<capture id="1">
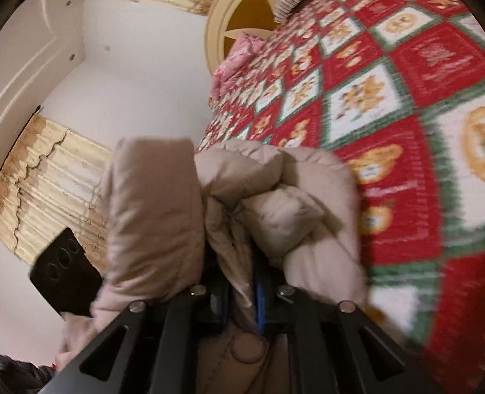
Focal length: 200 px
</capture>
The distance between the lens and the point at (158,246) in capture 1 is 3.0 in.
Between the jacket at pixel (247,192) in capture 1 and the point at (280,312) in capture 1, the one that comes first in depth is the point at (280,312) in capture 1.
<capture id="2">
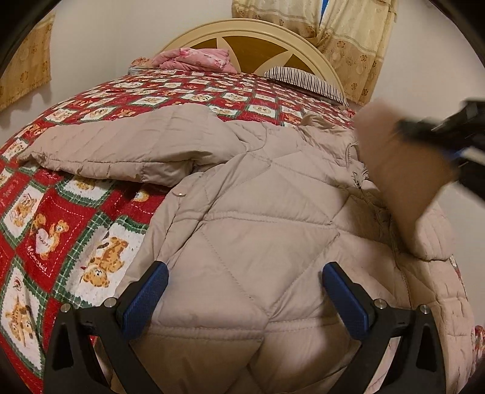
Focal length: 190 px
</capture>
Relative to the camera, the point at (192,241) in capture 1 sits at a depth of 3.4 in.
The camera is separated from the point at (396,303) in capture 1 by 2.4 in.
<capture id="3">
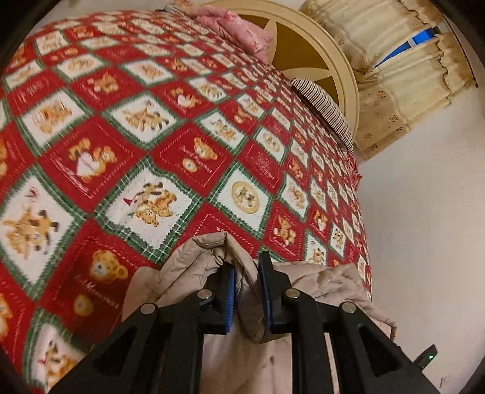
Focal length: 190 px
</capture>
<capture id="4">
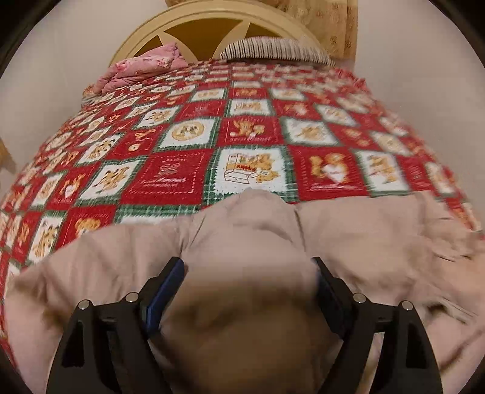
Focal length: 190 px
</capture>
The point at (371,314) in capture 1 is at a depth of 2.8 in.
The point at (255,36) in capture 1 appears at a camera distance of 44.4 in.
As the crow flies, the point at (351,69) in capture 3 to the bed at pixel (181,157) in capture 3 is 59.0 in.
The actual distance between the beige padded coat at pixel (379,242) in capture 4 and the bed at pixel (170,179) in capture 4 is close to 8.3 in.
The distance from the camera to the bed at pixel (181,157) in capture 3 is 8.5 in.
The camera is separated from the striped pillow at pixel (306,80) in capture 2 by 37.1 in.
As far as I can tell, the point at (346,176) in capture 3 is 33.2 in from the camera.
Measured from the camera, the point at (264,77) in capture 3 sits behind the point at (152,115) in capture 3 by 19.1 in.
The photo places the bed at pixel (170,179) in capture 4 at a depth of 7.8 in.
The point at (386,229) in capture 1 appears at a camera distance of 3.4 in.
